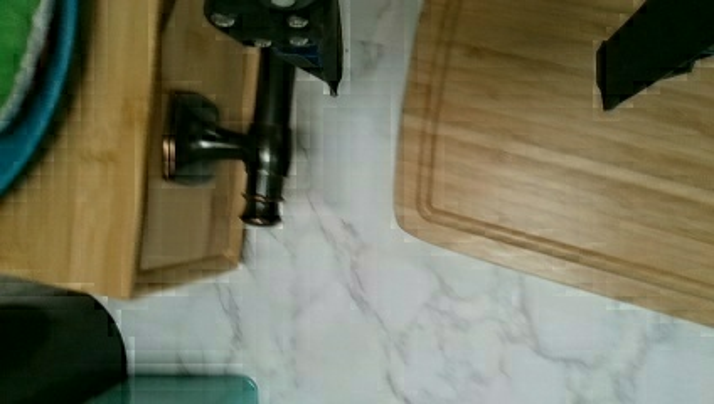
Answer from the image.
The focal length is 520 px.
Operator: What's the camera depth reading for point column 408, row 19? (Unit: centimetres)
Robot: About 35.7 centimetres.
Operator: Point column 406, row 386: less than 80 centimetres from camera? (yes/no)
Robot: Yes.
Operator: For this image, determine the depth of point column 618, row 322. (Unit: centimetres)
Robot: About 33.2 centimetres.
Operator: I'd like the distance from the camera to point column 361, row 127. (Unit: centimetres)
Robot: About 36.7 centimetres.
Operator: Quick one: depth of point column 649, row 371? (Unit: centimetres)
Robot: About 32.9 centimetres.
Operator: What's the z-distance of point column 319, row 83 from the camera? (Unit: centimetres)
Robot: About 37.3 centimetres.
